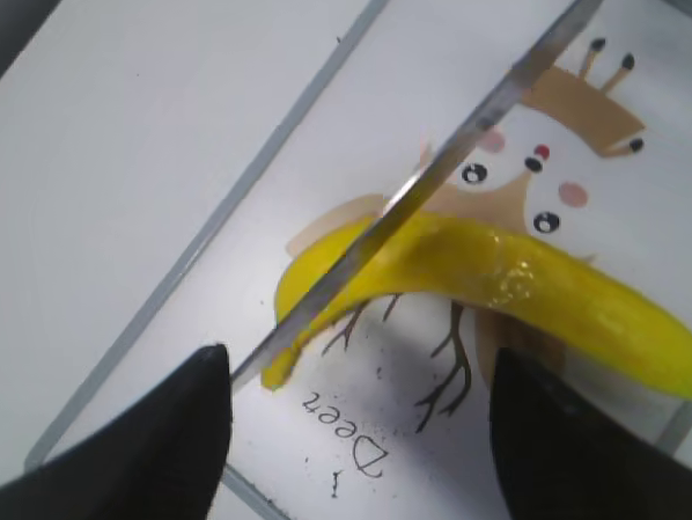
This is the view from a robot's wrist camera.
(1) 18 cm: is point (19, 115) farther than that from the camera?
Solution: Yes
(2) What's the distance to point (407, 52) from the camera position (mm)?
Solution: The distance from the camera to point (407, 52) is 270 mm.
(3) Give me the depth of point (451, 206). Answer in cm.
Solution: The distance from the camera to point (451, 206) is 26.1 cm.
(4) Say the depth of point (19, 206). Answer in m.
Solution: The estimated depth of point (19, 206) from the camera is 0.298 m.
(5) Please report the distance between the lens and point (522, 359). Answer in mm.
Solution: The distance from the camera to point (522, 359) is 111 mm.
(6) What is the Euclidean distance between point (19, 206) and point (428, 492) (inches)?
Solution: Between point (19, 206) and point (428, 492), the distance is 9.7 in.
